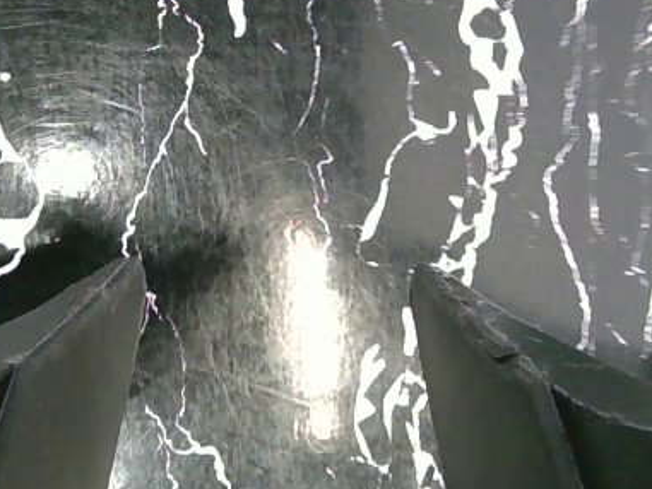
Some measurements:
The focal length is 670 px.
The estimated depth of point <628, 296> from the camera is 266 mm.
Of point <423, 100> and point <235, 267>, the one nearer the lens is point <235, 267>.
From the camera's viewpoint, the farther of point <550, 264> and point <238, 192> is point <550, 264>.
In this image, the depth of point <170, 380> is roughly 168 mm.
The depth at point <230, 260> is 173 mm.
